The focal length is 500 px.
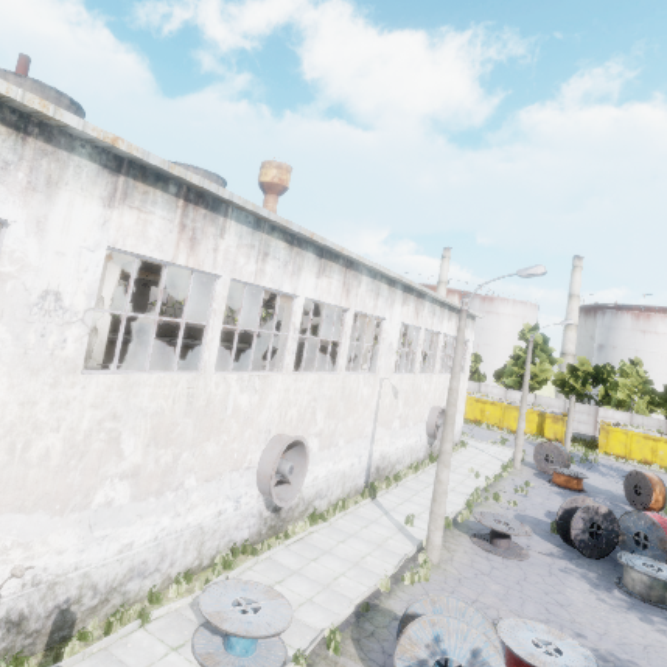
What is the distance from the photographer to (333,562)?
16.6 m

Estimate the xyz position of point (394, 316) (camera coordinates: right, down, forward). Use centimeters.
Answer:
(282, -97, 2472)

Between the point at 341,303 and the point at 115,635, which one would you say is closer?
the point at 115,635

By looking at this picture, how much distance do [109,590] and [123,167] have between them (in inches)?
364

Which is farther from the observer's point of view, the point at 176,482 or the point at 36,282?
the point at 176,482

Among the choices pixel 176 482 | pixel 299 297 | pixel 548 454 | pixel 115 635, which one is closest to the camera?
pixel 115 635

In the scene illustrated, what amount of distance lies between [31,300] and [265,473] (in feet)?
30.8

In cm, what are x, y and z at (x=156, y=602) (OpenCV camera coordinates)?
(-428, 630, 1233)

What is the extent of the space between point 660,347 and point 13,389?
88.9 m

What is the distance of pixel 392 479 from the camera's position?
27325 mm

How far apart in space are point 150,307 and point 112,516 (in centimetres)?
4096

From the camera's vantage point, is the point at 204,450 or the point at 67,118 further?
the point at 204,450

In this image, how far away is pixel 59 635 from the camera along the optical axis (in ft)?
33.9

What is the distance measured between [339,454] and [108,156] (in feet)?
50.6

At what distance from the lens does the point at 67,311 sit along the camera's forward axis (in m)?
9.07

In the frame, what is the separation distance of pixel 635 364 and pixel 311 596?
5311 cm

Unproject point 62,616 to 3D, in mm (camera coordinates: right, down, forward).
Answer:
(-5524, 5658, 10328)

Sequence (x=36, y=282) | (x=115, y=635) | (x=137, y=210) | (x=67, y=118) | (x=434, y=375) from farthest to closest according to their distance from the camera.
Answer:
(x=434, y=375) → (x=115, y=635) → (x=137, y=210) → (x=36, y=282) → (x=67, y=118)

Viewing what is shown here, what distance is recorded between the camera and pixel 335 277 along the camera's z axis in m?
18.7

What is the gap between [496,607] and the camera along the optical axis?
1616cm

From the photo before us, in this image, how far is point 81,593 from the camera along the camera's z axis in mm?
10645

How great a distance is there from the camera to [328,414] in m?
19.9

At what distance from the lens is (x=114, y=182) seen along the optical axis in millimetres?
9427
